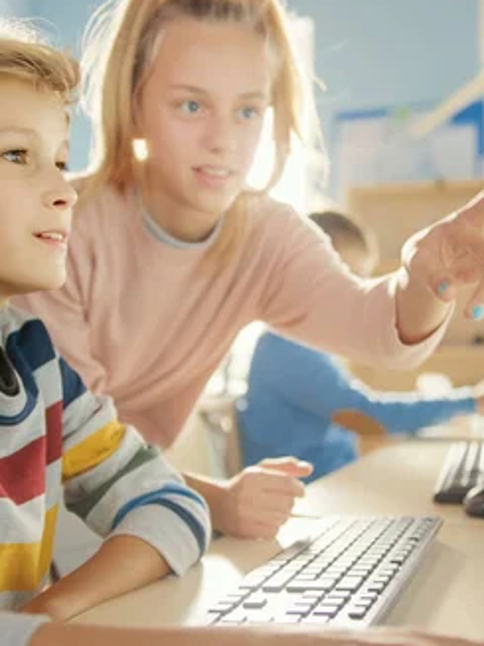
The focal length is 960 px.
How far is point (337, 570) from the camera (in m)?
0.69
